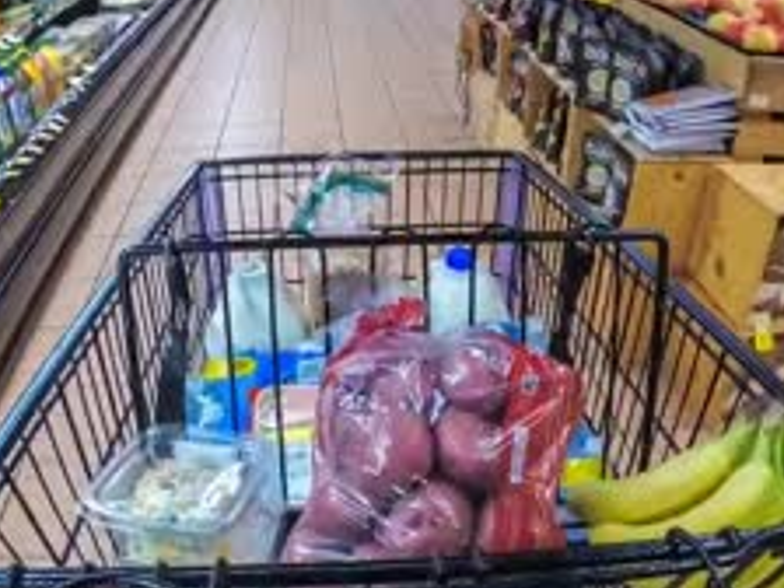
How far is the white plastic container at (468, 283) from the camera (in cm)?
141.6
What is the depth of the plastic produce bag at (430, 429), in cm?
83.8
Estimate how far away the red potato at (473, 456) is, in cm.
82.6
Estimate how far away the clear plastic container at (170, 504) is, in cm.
93.9
